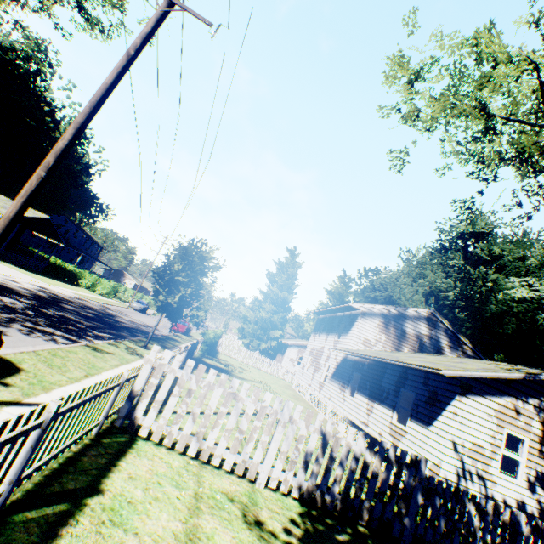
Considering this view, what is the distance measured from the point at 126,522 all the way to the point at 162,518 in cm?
56

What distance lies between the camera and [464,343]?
21.2m

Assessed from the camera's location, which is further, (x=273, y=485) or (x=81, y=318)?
(x=81, y=318)

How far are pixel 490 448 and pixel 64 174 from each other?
73.4 meters

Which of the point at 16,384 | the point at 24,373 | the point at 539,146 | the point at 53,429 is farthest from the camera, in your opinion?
the point at 539,146

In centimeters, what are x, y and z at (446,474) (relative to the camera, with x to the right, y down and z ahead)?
(595, 690, 926)

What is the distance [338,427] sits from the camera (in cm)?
674

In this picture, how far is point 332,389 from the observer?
19375mm

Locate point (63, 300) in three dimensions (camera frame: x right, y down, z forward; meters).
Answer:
(-15.87, 2.17, 20.69)

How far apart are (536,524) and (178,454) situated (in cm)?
930

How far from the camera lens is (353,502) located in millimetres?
6449

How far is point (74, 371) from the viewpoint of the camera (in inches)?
316

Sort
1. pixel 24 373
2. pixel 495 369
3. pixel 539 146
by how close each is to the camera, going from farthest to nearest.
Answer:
pixel 539 146, pixel 495 369, pixel 24 373

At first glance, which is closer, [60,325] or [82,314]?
[60,325]

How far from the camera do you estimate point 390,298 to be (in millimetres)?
36406

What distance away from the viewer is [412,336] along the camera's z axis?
68.1 ft

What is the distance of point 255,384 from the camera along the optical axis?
20.3 meters

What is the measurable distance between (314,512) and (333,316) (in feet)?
65.8

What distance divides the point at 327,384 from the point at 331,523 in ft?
49.3

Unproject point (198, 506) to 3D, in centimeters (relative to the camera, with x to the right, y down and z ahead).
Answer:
(-129, 410, 476)

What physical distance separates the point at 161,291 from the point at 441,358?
1586cm

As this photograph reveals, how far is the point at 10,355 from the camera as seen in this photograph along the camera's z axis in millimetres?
7215

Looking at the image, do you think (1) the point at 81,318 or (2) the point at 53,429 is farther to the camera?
(1) the point at 81,318
